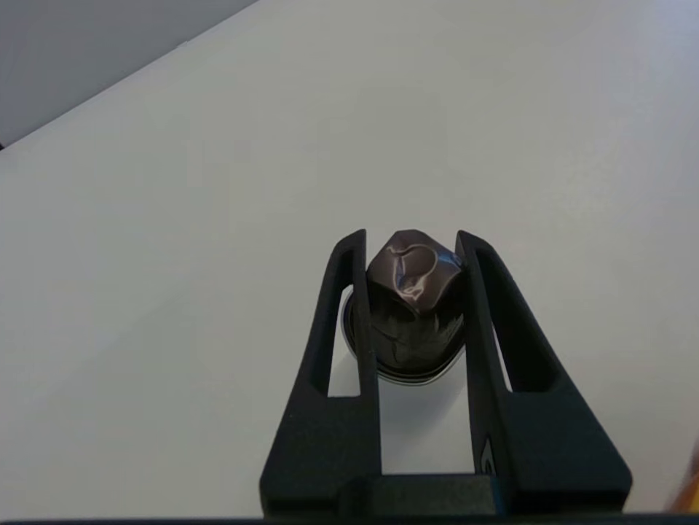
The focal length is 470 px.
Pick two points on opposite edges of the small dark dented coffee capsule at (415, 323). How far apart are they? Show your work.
Actual size ≈ 4.0 cm
Endpoints: (415, 230), (415, 384)
Apparent size = 384 - 230 = 154 px
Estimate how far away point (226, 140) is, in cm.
23.0
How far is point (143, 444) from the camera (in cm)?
14.4
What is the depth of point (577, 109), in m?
0.231
